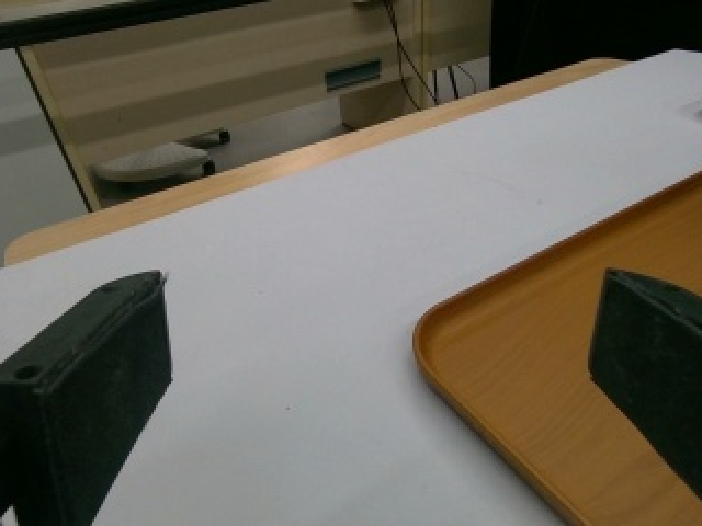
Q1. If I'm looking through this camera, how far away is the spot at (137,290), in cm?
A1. Relative to the camera, the spot at (137,290) sits at a depth of 8.6 cm.

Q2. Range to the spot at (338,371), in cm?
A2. The range from the camera to the spot at (338,371) is 23.2 cm.

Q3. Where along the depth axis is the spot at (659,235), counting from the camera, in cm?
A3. The spot at (659,235) is at a depth of 29.8 cm.

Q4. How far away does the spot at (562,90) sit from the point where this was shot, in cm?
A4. In this image, the depth of the spot at (562,90) is roughly 53.9 cm.

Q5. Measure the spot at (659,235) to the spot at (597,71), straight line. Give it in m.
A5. From the spot at (659,235) to the spot at (597,71) it is 0.452 m.

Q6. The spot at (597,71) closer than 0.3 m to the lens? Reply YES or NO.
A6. NO.

